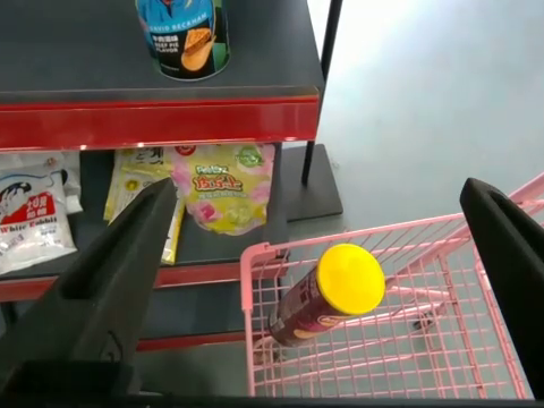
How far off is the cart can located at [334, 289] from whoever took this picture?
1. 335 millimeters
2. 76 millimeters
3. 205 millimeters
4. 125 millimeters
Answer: 1.
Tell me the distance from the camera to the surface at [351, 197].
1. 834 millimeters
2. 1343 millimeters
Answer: 2.
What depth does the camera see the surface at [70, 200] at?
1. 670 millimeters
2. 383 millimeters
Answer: 1.
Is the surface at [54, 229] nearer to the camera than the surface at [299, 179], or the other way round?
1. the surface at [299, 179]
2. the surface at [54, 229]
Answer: 2.
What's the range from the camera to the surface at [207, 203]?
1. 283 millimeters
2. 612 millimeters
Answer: 2.
